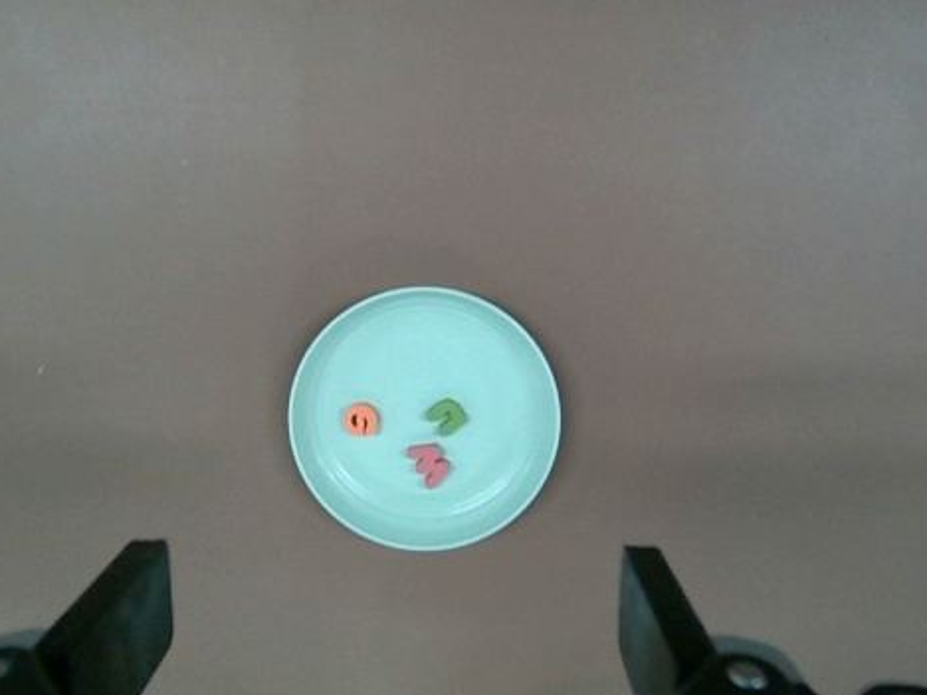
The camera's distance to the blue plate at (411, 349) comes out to 22.5 inches.
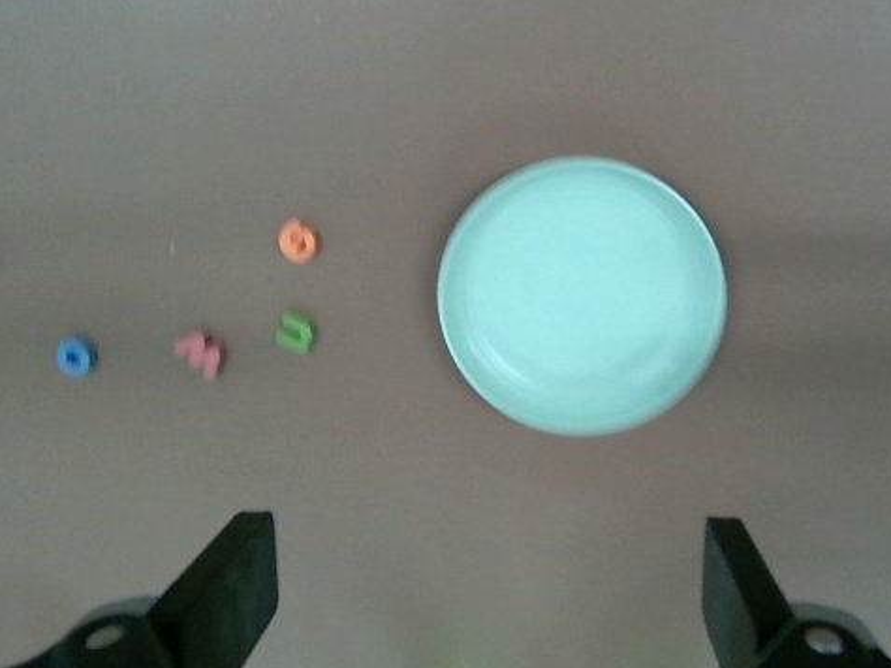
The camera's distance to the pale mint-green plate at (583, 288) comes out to 20.6 inches.
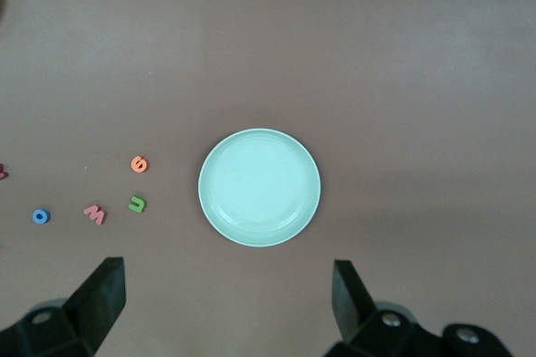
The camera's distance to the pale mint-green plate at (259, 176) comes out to 23.3 inches.
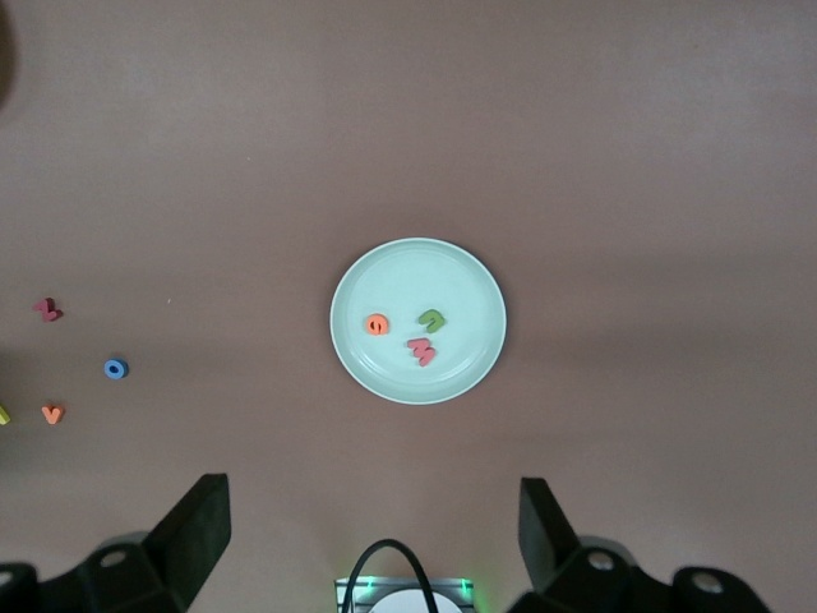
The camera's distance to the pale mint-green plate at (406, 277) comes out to 22.1 inches.
